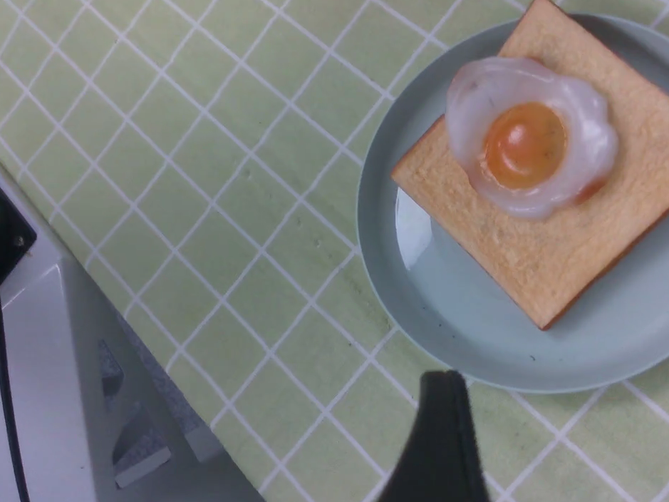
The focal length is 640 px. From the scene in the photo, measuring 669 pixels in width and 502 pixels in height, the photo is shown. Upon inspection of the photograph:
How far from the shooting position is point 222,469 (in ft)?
2.08

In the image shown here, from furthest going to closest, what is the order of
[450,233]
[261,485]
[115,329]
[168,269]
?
[115,329]
[168,269]
[261,485]
[450,233]

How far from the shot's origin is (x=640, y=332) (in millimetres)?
296

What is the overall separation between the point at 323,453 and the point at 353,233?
0.12 m

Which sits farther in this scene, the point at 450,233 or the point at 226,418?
the point at 226,418

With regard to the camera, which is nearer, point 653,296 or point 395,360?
point 653,296

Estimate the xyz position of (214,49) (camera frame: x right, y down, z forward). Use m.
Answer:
(-0.078, -0.132, 0.430)

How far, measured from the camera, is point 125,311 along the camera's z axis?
0.42 metres

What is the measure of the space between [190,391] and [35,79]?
0.27 m

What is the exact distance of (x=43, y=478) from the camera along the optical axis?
45.7 centimetres

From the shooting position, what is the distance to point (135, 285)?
424mm

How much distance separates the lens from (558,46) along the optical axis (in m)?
0.30

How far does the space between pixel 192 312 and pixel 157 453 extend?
10.26 inches

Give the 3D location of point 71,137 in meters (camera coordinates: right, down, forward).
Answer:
(-0.186, -0.080, 0.468)

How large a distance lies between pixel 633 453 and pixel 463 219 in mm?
135

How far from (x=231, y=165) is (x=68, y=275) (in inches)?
5.44

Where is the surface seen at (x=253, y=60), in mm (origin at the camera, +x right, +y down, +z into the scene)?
(-51, -121, 416)

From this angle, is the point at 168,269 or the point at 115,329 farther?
the point at 115,329

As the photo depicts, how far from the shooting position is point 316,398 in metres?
0.36

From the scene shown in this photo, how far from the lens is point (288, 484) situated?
35.8 cm

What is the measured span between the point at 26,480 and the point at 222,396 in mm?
180

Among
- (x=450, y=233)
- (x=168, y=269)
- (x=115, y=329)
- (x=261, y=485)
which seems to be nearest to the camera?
(x=450, y=233)

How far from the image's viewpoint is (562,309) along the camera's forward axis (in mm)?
299
